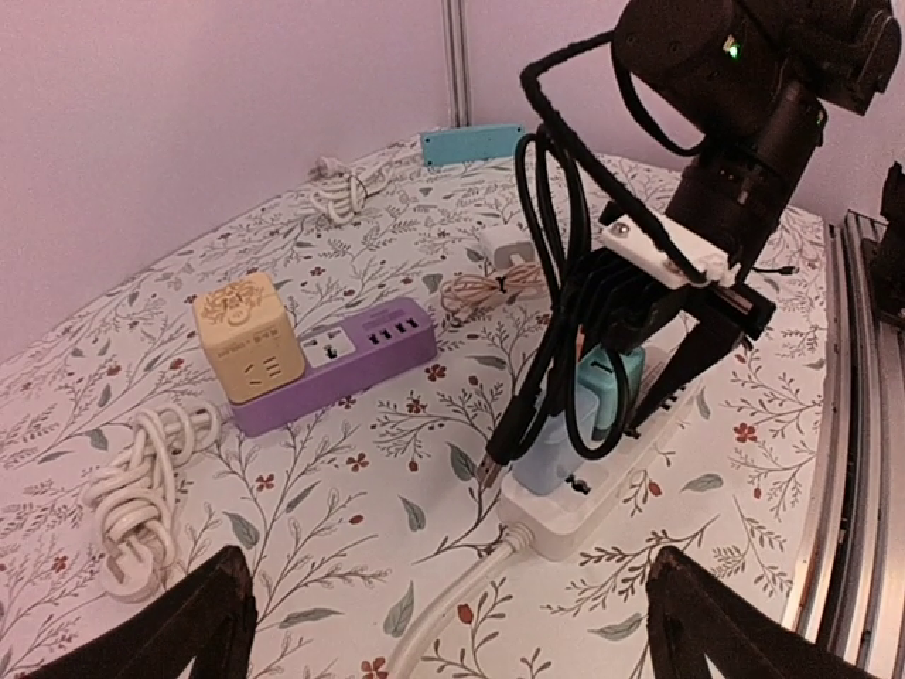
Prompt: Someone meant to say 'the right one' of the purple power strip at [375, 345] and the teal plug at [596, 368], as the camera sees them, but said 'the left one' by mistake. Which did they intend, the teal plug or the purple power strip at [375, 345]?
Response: the teal plug

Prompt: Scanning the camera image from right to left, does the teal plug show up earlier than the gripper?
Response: yes

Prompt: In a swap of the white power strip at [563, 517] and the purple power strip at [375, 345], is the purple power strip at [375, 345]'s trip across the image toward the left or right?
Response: right

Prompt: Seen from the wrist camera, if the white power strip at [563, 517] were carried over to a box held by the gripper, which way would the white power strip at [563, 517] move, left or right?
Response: left

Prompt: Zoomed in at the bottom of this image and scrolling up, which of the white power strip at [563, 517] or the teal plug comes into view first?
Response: the white power strip

